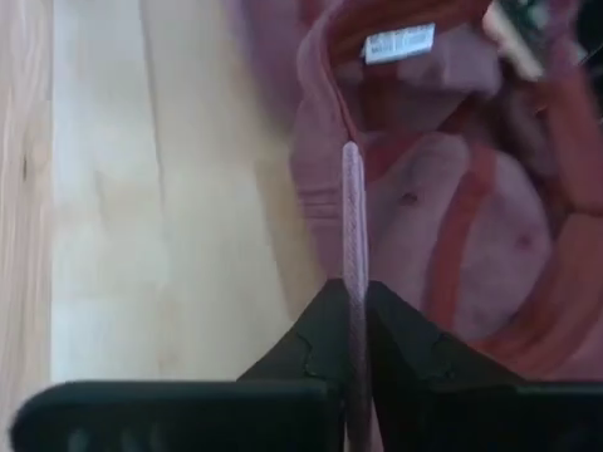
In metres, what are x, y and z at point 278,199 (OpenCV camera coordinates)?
(-0.011, -0.013, 0.198)

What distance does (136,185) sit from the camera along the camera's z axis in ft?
0.61

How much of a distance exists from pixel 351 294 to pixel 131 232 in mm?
116

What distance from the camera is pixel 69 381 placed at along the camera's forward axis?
14.9 cm

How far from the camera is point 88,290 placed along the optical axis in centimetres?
16.0

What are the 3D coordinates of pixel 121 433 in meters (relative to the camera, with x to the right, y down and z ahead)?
(-0.016, 0.019, 0.037)

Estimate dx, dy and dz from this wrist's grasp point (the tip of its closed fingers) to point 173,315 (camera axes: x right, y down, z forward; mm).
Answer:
(-65, 15, 53)

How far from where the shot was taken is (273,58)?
23.6cm

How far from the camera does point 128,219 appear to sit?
17.8cm

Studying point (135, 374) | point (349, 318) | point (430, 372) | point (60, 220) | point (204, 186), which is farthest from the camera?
point (204, 186)

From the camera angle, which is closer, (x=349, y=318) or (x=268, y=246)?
(x=349, y=318)

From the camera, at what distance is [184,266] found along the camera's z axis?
17.3 cm

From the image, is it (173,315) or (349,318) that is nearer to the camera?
(349,318)

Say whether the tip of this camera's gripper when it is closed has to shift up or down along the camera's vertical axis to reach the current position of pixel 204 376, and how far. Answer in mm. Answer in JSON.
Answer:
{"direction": "down", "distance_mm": 36}

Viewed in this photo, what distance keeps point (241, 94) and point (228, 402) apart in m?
0.21

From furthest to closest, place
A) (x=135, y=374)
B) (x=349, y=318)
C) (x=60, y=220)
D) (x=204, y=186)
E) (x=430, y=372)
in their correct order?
(x=204, y=186) → (x=60, y=220) → (x=135, y=374) → (x=349, y=318) → (x=430, y=372)

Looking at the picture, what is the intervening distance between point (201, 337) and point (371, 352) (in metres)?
0.09

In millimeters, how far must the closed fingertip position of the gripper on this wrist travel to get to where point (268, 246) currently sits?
82

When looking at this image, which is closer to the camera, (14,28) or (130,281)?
(130,281)

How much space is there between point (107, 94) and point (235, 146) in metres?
0.07

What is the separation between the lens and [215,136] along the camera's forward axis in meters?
0.21

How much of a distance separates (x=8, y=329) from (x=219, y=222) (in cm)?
8.6

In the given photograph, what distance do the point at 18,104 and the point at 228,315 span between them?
14.0cm

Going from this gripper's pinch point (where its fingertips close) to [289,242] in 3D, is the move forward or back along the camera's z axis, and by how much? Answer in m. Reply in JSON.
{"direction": "forward", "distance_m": 0.079}

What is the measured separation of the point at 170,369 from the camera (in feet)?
0.50

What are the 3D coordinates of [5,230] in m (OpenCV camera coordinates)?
(-0.117, 0.002, 0.165)

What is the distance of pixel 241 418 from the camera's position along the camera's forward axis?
36 mm
